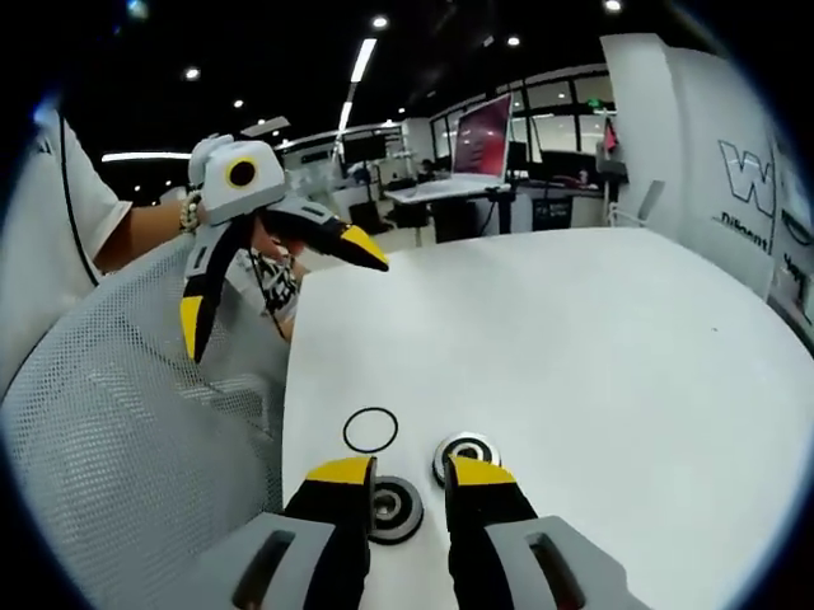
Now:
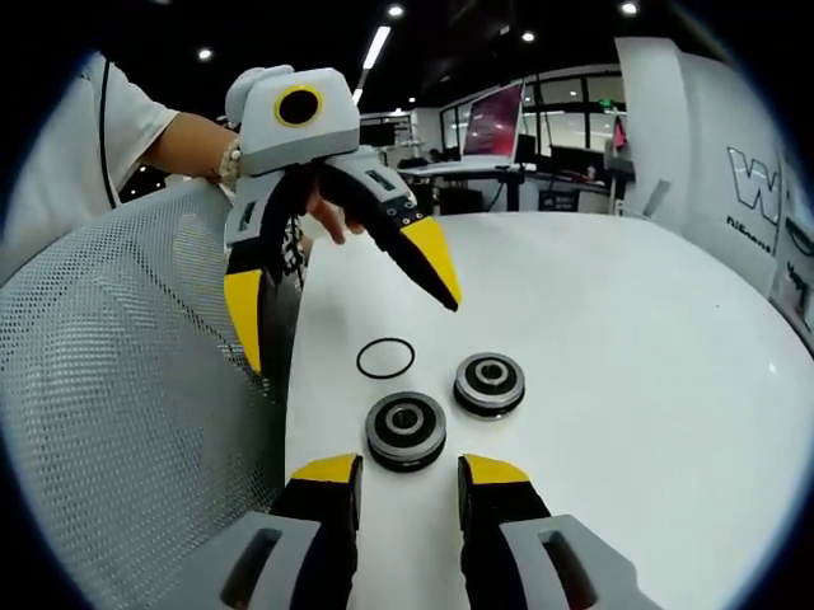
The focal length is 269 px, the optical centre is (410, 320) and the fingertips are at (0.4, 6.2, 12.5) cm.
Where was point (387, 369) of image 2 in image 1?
[372, 443]
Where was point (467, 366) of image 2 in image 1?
[445, 445]
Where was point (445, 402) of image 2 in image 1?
[423, 479]
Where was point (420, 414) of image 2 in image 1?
[398, 500]
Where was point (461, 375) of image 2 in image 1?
[438, 455]
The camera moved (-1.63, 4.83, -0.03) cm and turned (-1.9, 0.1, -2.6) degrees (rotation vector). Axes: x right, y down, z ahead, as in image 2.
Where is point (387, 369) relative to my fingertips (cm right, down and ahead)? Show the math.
In image 1: (372, 443)
Lens distortion: too large to triangulate
Estimated depth ~ 18.6 cm
Right of the camera = (x - centre x) * depth / focal length = (387 - 410) * 18.6 / 269 = -1.6 cm
Down from the camera = (y - centre y) * depth / focal length = (369 - 320) * 18.6 / 269 = 3.4 cm
From the fingertips = (right, down, depth) - fingertips = (-1.6, 3.4, 18.6) - (0.4, 6.2, 12.5) = (-2.0, -2.8, 6.1) cm
Between the fingers? no
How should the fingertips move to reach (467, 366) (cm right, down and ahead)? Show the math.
In image 1: (445, 445)
Lens distortion: too large to triangulate
Estimated depth ~ 15.9 cm
Right of the camera = (x - centre x) * depth / focal length = (467 - 410) * 15.9 / 269 = 3.4 cm
Down from the camera = (y - centre y) * depth / focal length = (366 - 320) * 15.9 / 269 = 2.7 cm
From the fingertips = (right, down, depth) - fingertips = (3.4, 2.7, 15.9) - (0.4, 6.2, 12.5) = (3.0, -3.5, 3.4) cm
Between the fingers? no
